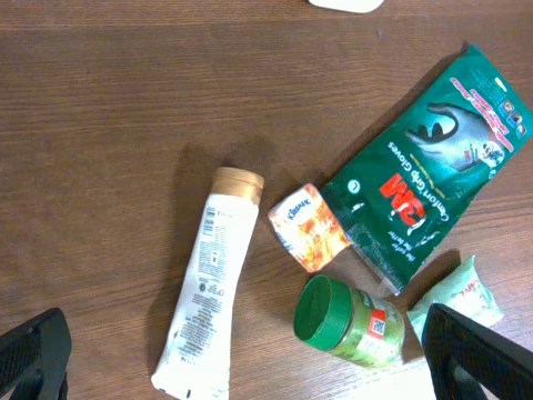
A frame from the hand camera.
the green ribbed cap @ [322, 315] lateral displacement:
Right by 66 millimetres.
tool tip to the tan cap @ [237, 182] along axis:
226 millimetres.
the orange packet @ [305, 222] horizontal side vs hand:
Right.
TCP to the orange packet @ [305, 222] along tool axis:
237 millimetres.
